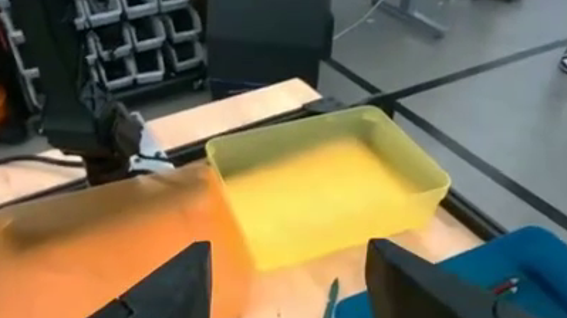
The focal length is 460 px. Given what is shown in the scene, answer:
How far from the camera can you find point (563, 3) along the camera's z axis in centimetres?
350.3

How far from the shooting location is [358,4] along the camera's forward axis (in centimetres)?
348.3

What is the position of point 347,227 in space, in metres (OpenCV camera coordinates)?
(0.069, 0.077, 0.515)

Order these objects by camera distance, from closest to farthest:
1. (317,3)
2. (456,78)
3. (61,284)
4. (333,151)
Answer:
(61,284) → (333,151) → (317,3) → (456,78)

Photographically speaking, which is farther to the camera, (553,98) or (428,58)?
(428,58)

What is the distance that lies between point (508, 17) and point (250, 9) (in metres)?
2.125

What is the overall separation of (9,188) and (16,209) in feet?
0.451

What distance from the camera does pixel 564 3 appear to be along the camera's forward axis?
350.2cm

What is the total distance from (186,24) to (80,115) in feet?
6.147

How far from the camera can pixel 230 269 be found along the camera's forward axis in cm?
51.3

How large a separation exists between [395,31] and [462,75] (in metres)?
0.643

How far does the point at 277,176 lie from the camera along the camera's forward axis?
0.641 meters

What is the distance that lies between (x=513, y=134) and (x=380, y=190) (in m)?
1.859

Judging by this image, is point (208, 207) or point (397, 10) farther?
point (397, 10)

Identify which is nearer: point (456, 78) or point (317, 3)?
point (317, 3)

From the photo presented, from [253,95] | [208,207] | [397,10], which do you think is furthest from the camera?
[397,10]

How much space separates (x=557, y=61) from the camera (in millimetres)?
2803

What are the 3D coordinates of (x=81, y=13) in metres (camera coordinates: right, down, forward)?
(-0.850, -0.612, 1.884)

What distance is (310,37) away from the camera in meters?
2.035

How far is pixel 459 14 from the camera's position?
3.351 meters

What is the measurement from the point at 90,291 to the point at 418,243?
0.380 metres

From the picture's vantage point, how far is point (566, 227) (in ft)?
5.751

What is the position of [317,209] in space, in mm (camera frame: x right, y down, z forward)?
(42, 65, 593)
